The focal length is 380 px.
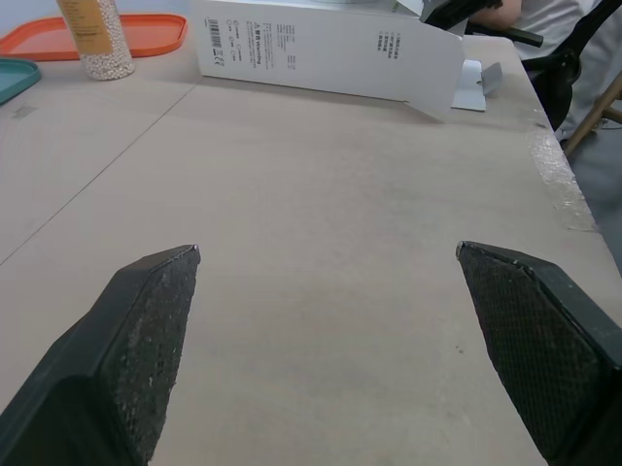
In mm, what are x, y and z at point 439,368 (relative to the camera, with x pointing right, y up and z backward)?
(64, -68, -189)

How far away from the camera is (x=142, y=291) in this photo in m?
0.068

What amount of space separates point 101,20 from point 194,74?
0.351 ft

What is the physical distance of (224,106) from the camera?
15.71 inches

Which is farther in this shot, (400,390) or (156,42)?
(156,42)

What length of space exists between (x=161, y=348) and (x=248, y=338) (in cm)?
13.0

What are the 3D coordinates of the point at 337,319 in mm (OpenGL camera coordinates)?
(14, -48, -210)

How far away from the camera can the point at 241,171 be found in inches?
12.30

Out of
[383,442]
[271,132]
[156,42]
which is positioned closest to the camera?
[383,442]

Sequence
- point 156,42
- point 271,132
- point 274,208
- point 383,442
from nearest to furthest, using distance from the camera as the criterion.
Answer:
point 383,442
point 274,208
point 271,132
point 156,42

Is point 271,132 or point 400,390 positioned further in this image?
point 271,132

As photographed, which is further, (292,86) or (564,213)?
(292,86)

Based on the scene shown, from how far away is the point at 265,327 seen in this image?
0.204 meters

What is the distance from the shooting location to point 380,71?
39.9cm

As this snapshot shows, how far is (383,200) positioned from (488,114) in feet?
0.666

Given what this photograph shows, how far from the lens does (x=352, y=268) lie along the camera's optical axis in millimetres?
237

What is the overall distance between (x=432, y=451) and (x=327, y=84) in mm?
367

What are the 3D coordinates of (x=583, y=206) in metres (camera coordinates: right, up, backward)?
(0.210, 0.020, -0.291)

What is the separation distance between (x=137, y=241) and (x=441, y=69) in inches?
12.49

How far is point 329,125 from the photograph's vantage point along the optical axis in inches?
14.76

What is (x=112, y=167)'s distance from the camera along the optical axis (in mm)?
315

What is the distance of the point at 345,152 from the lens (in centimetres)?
33.8

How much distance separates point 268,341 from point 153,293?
0.134 m
